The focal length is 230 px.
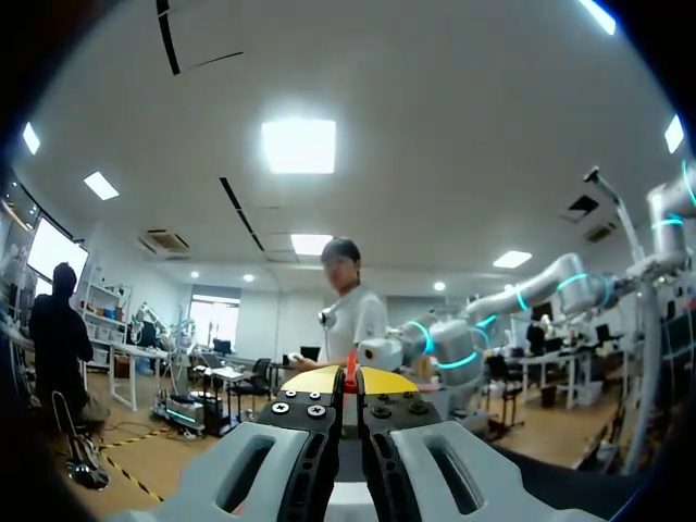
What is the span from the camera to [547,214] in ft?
7.61

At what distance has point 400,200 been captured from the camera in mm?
2405

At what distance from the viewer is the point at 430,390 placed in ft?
5.07

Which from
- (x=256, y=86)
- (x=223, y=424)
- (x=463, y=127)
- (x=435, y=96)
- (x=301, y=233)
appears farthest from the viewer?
(x=301, y=233)

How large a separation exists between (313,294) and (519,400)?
15.510ft

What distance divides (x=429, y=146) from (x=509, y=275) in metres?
4.23

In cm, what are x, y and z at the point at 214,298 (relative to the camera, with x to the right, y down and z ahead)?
(-341.4, 73.1, 493.5)

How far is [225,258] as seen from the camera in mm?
3725

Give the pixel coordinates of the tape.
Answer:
(350, 378)

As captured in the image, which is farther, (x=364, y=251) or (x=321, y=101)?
(x=364, y=251)

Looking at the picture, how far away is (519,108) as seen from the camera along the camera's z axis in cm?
110.0

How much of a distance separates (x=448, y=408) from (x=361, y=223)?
7.432ft

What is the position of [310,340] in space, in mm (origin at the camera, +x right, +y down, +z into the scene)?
(-917, 1549, 4738)

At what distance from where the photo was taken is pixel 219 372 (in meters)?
1.85

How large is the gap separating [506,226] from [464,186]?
124.0cm

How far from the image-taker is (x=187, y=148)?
1479 millimetres

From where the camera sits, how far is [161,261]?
11.397 ft

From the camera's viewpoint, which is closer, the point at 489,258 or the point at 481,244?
the point at 481,244
